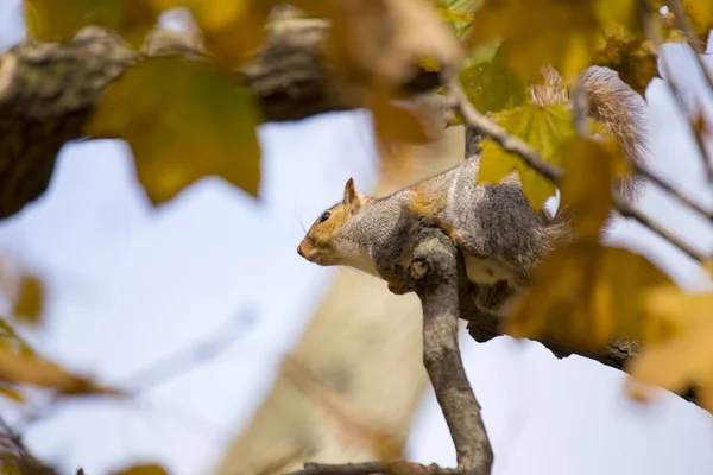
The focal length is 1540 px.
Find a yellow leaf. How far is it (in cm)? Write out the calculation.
Position in the image: (182, 126)
Endpoints: (102, 96), (259, 156)
Apparent span = √((259 - 102)² + (156 - 96)²) = 168 px
Physical span ≈ 11.8 cm
Depth = focal length · physical span / apparent span = 1540 · 11.8 / 168 = 108.2 cm
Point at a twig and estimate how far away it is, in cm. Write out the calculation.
Position in the image: (541, 164)
Endpoints: (443, 83), (700, 261)
Apparent span = √((700 - 443)² + (261 - 83)²) = 313 px
Physical span ≈ 23.3 cm
Depth = focal length · physical span / apparent span = 1540 · 23.3 / 313 = 114.6 cm
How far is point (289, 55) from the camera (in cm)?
163.4
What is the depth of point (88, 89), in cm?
161.9
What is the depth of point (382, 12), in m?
1.015
